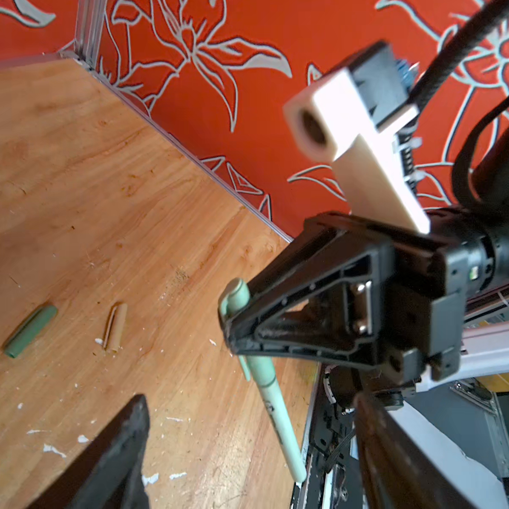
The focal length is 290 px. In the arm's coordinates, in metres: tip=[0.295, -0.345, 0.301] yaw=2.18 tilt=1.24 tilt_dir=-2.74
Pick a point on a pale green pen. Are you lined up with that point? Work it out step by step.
Pale green pen: at (236, 294)
Going straight down, the gripper lands at: (100, 480)
Gap right in the picture: about 0.004 m
Gap up in the picture: about 0.052 m
Picture right, in the arm's axes = (cos(yaw), sin(yaw)) = (cos(2.18), sin(2.18)) = (-0.572, 0.820)
Picture up, in the arm's axes = (-sin(yaw), cos(yaw)) = (-0.820, -0.572)
Move = gap right * picture right + gap up * picture up = 0.004 * (-0.572, 0.820) + 0.052 * (-0.820, -0.572) = (-0.045, -0.026) m
New position = tip + move = (0.295, -0.345) + (-0.045, -0.026) = (0.250, -0.371) m
Length of the move = sqrt((-0.045)^2 + (-0.026)^2) = 0.052 m
Lined up (within 0.02 m)? 0.052 >= 0.02, so no
